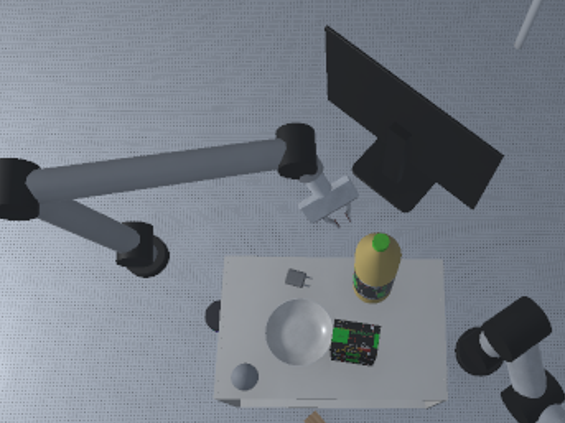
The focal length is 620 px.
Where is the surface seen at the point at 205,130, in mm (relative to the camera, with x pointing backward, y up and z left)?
(-1902, 236, 223)

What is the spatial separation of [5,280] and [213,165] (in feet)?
2.583

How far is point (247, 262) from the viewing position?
141.1cm

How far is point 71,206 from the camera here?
4.641ft

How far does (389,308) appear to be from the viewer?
4.403 ft

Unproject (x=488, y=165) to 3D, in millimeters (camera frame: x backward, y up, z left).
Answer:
(-1370, 106, -471)

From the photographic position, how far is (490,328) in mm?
1228

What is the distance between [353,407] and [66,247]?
90.3 cm

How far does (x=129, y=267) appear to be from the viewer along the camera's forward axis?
66.27 inches

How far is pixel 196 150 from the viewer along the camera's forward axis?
1369mm

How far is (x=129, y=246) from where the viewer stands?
1599 mm

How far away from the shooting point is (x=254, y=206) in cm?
180.1

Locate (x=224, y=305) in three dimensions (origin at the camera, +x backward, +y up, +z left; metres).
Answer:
(-1.380, -0.209, 0.124)

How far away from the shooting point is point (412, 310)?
133.6 cm
